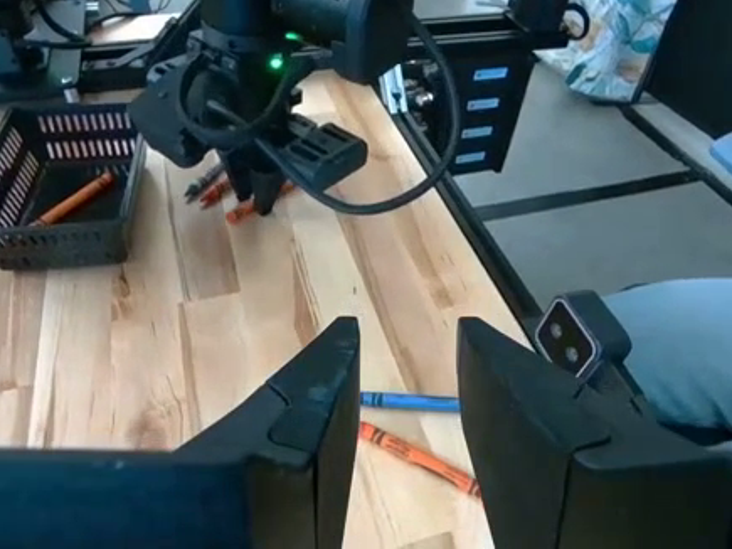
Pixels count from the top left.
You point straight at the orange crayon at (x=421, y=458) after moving one inch to the right and six inches down.
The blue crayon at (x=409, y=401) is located nine inches from the end effector's fingertips.
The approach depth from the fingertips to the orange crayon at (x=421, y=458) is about six inches.
